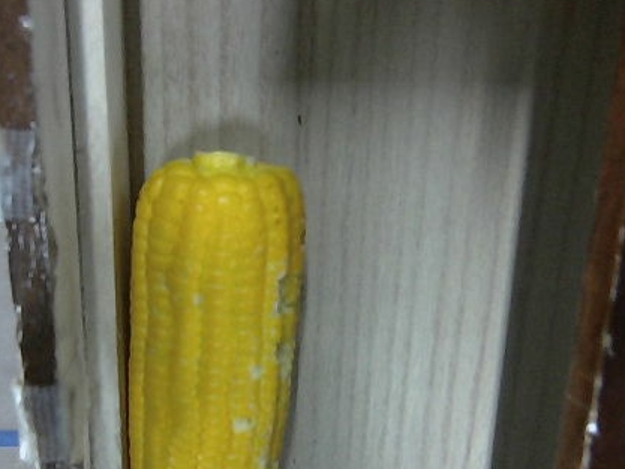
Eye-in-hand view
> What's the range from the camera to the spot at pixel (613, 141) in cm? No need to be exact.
Around 16 cm.
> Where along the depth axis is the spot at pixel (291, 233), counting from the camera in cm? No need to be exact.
Around 21 cm.
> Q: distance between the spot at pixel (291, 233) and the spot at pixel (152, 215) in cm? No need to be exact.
Around 4 cm.
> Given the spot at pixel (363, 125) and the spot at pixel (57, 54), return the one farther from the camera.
The spot at pixel (363, 125).
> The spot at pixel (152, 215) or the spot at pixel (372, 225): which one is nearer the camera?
The spot at pixel (152, 215).
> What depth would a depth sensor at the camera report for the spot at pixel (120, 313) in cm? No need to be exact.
Around 20 cm.
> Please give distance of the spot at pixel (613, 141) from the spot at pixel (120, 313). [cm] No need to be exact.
Around 14 cm.
